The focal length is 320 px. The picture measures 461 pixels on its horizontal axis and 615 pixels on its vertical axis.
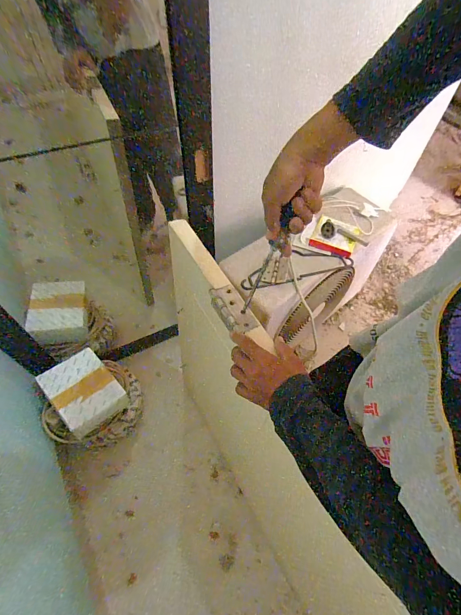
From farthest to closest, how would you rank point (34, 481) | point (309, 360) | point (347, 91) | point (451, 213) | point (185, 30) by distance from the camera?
point (451, 213)
point (309, 360)
point (34, 481)
point (185, 30)
point (347, 91)

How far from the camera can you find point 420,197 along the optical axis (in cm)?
187.6

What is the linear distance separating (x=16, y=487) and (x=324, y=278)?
109.0 centimetres

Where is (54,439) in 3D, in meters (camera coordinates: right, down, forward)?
(-0.560, 0.422, 1.033)

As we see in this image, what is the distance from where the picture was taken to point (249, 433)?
3.993ft

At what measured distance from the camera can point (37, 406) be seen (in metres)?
1.05

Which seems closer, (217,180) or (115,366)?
(217,180)

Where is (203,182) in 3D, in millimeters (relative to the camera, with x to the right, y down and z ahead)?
(-74, -340, 895)

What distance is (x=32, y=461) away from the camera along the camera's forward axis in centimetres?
98.4

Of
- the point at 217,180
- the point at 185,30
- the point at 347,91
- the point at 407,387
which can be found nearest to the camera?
the point at 407,387

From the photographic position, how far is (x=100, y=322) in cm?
131.6

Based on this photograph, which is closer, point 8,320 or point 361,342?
point 8,320

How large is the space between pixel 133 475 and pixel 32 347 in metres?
0.55

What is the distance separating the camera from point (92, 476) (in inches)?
41.20

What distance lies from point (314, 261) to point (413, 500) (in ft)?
2.66

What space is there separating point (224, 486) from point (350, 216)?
1043 mm

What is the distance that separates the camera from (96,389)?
1.01 m

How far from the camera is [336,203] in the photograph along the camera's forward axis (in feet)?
3.60

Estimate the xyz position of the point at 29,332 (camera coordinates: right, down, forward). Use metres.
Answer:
(-0.677, 0.087, 1.116)

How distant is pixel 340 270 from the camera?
39.28 inches

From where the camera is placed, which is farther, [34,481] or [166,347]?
[166,347]

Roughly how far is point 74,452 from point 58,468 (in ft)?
0.20

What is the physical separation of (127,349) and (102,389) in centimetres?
29.4
